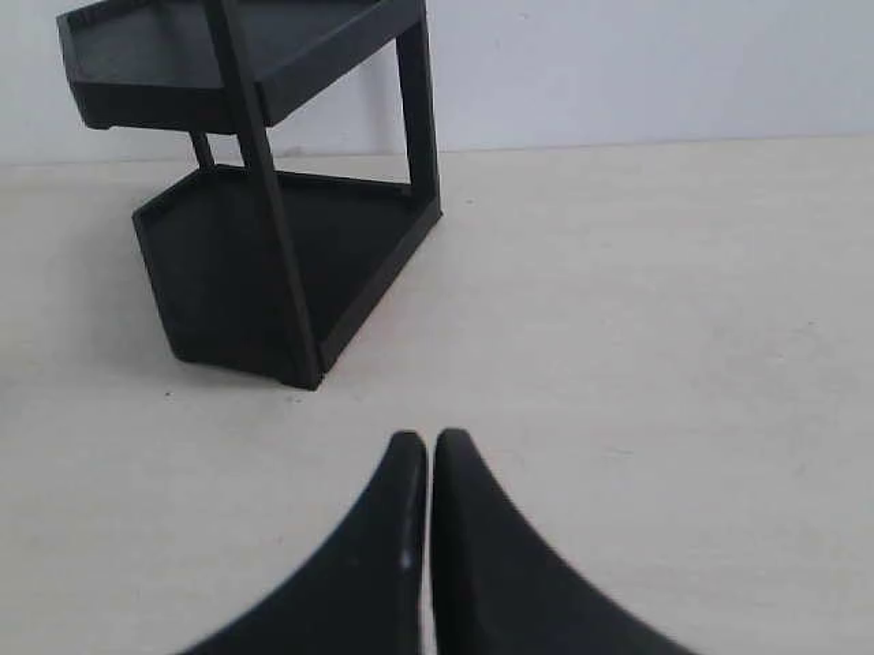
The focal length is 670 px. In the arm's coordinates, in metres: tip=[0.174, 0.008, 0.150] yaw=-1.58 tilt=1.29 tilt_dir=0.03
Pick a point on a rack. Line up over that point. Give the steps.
Rack: pixel (261, 206)
Where the gripper would land: below the picture
Offset right in the picture: about -0.093 m
Offset up in the picture: about 0.225 m
Picture right, in the arm's axes = (cos(yaw), sin(yaw)) = (cos(-1.58), sin(-1.58)) = (-0.009, -1.000)
Picture up, in the arm's axes = (-sin(yaw), cos(yaw)) = (1.000, -0.009)
Move = offset right * picture right + offset up * picture up = -0.093 * (-0.009, -1.000) + 0.225 * (1.000, -0.009) = (0.226, 0.091) m
Target = tip + move = (0.174, 0.008) + (0.226, 0.091) = (0.400, 0.099) m
Length of the move = sqrt(0.226^2 + 0.091^2) = 0.244 m
Lined up already (within 0.02 m)? 0.244 >= 0.02, so no
